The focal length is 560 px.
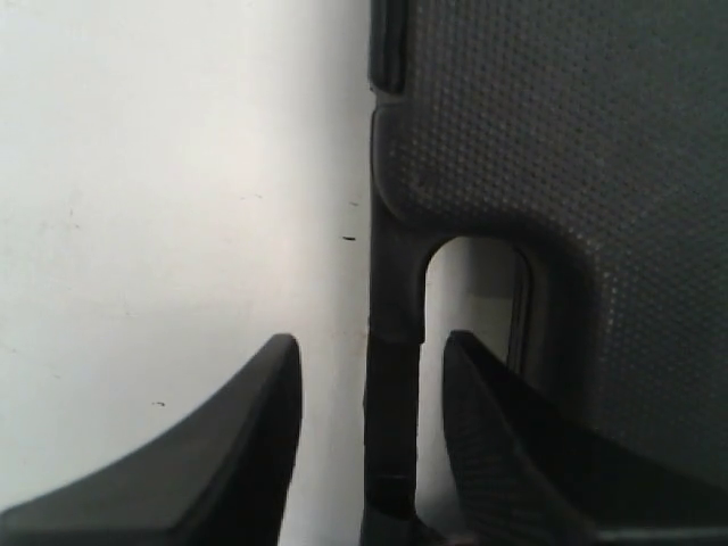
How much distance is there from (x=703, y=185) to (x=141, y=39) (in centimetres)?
15.1

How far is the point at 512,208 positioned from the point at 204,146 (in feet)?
0.33

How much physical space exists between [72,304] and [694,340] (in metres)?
0.18

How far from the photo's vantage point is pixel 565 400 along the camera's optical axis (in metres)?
0.12

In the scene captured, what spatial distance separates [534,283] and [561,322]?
0.036 ft

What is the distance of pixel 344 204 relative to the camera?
17.2 cm

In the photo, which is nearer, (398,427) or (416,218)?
(416,218)

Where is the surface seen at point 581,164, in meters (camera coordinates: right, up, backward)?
(0.042, 0.017, -0.109)

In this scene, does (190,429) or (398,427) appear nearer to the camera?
(190,429)

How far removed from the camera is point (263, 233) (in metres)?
0.18

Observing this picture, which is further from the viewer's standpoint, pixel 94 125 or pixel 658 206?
pixel 94 125

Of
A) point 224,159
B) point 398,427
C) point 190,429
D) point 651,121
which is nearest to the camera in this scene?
point 190,429

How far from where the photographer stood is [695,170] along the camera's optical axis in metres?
0.11

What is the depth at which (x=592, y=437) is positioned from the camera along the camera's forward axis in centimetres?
7.6

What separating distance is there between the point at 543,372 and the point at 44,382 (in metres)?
0.16

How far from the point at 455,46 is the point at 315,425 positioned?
13.2cm

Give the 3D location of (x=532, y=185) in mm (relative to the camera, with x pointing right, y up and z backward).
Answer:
(33, 13, -110)

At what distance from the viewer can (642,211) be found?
10.9 centimetres

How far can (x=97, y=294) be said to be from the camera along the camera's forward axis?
0.605ft

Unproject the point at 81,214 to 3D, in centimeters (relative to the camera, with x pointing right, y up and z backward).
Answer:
(-8.9, 1.2, -17.9)

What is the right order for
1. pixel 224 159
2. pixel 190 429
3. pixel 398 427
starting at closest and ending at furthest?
pixel 190 429, pixel 398 427, pixel 224 159

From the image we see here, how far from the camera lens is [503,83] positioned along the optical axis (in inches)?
4.21

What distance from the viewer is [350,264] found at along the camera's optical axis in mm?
176
